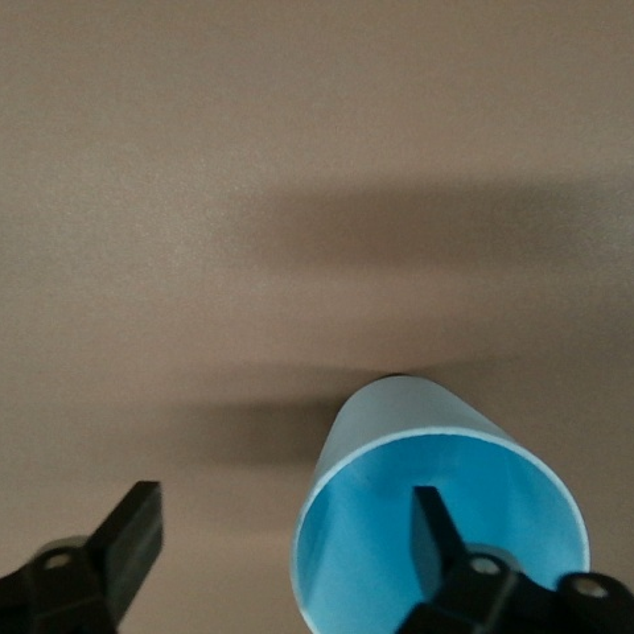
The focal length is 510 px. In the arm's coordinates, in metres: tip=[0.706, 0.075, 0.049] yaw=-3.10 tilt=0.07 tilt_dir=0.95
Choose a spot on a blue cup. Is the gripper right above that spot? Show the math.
Blue cup: pixel (403, 435)
Spot straight below the gripper: (299, 454)
Gap right in the picture ≈ 0.034 m
Gap up in the picture ≈ 0.040 m
Picture right, in the arm's axes = (cos(yaw), sin(yaw)) = (cos(-3.10), sin(-3.10)) = (-0.999, -0.042)
Picture up, in the arm's axes = (-sin(yaw), cos(yaw)) = (0.042, -0.999)
Move = gap right · picture right + gap up · picture up = 0.034 · (-0.999, -0.042) + 0.040 · (0.042, -0.999) = (-0.032, -0.041) m
Target = tip + move = (0.706, 0.075) + (-0.032, -0.041) = (0.674, 0.034) m
Distance to move = √((-0.032)² + (-0.041)²) = 0.052 m
Lined up (within 0.02 m)? 0.052 ≥ 0.02, so no
